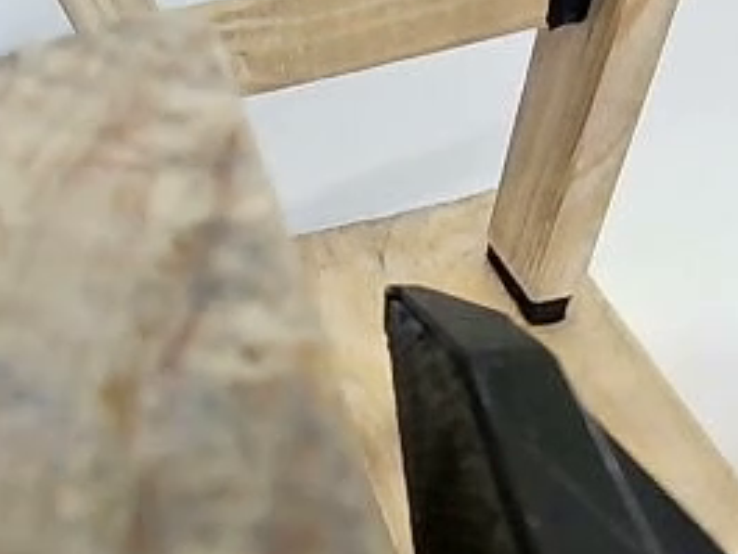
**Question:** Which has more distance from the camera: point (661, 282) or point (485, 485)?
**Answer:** point (661, 282)

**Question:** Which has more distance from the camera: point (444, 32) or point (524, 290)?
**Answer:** point (524, 290)

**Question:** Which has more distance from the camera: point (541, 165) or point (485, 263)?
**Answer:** point (485, 263)

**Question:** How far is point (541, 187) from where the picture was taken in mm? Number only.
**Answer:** 252

